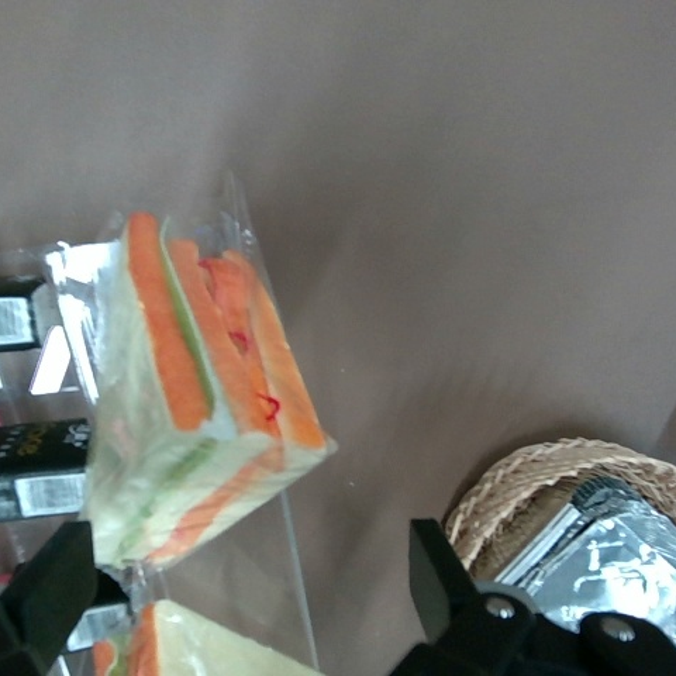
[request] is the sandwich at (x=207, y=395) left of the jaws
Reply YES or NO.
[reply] YES
